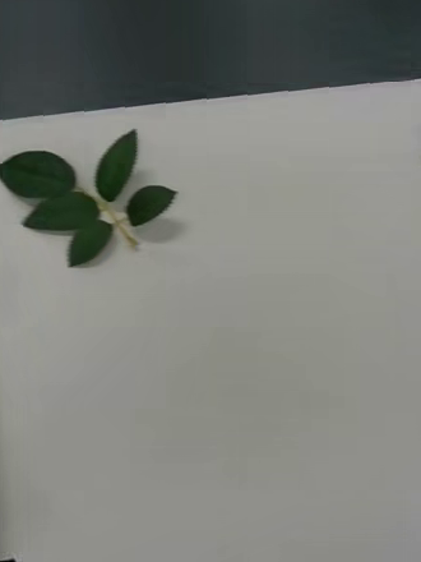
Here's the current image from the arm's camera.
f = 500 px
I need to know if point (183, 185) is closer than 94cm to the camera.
Yes
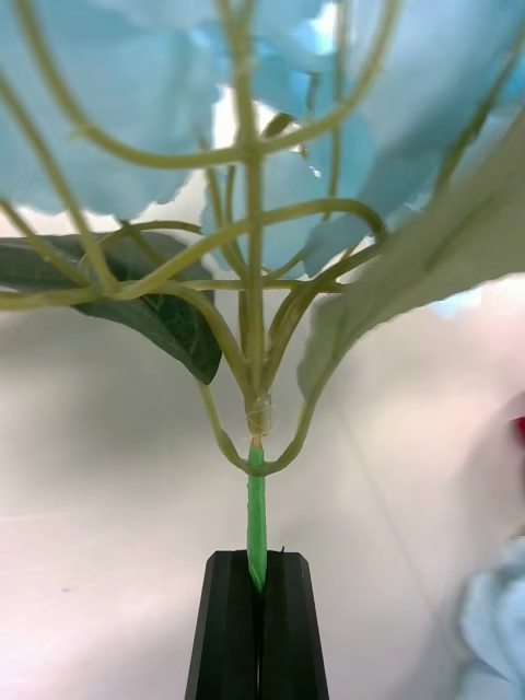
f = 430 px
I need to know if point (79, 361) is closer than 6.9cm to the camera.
No
